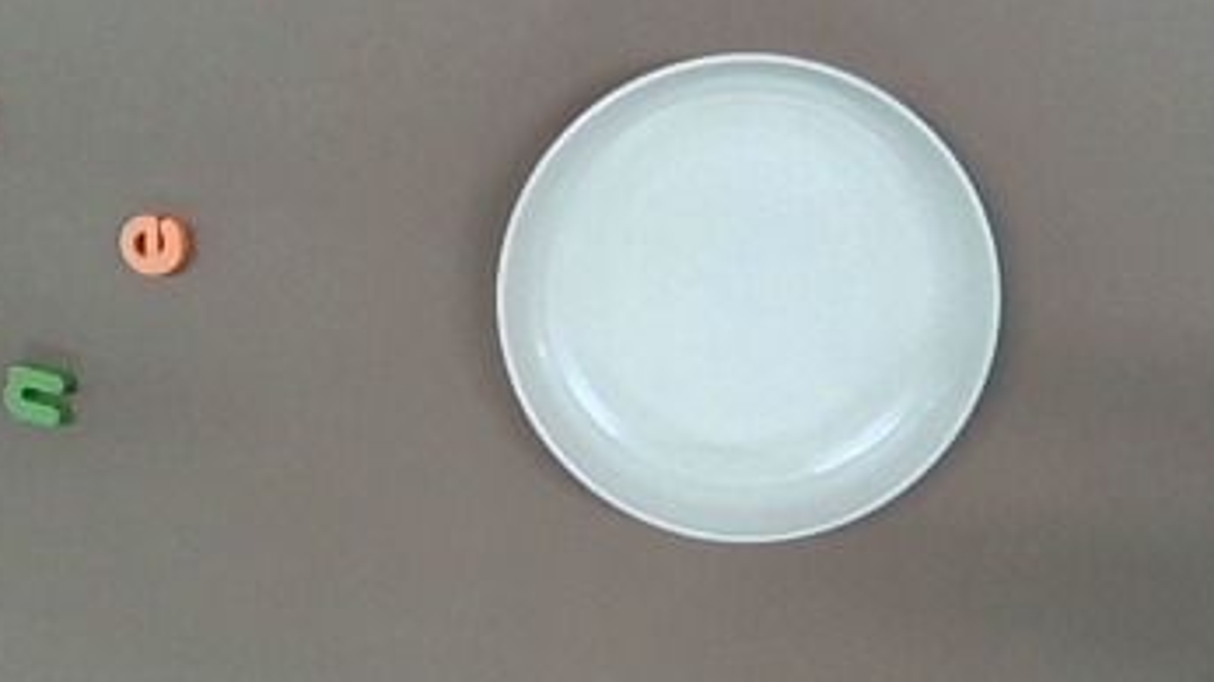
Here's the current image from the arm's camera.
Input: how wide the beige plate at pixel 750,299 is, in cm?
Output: Approx. 19.8cm.
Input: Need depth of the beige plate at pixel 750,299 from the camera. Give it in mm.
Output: Approx. 554mm.
